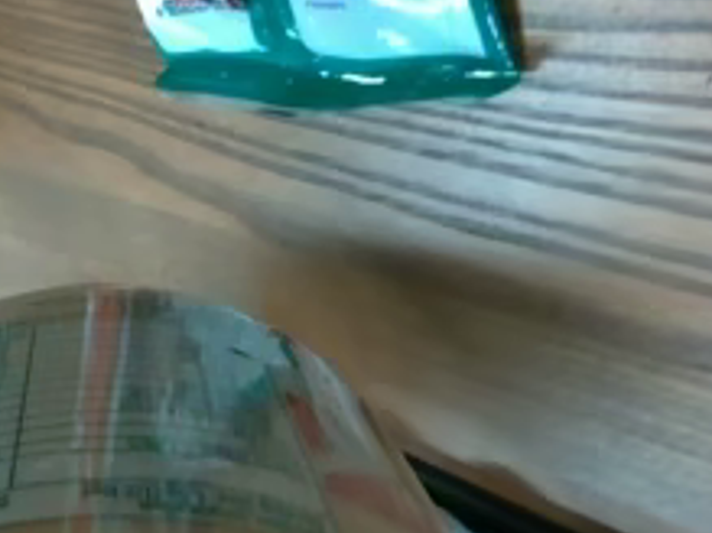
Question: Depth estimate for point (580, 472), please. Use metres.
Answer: 0.352 m.

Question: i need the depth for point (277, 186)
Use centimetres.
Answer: 38.1 cm.

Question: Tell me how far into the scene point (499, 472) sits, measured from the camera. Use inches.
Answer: 15.1 in.

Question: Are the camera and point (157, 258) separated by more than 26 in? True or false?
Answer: False.

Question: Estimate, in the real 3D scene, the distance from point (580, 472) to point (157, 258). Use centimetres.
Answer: 21.1 cm.

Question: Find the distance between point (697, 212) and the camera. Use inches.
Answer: 10.6 in.

